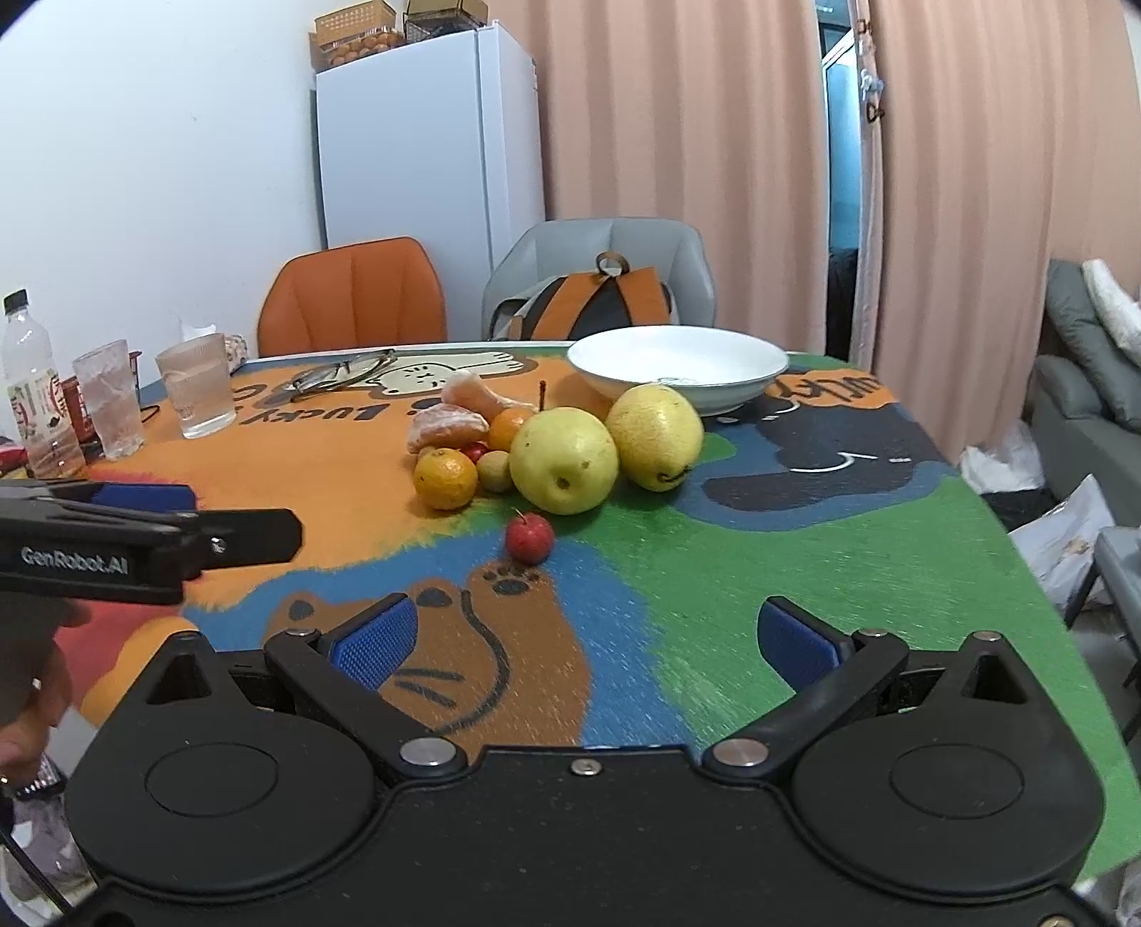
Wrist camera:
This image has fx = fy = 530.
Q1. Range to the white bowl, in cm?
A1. Approx. 51.8 centimeters

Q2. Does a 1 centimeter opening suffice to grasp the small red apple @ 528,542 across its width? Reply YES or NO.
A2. NO

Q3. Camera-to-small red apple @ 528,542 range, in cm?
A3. Approx. 26.7 centimeters

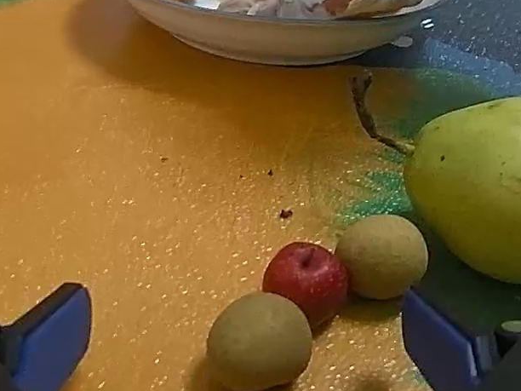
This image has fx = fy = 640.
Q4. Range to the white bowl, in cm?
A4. Approx. 28.4 centimeters

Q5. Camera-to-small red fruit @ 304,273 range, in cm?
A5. Approx. 17.2 centimeters

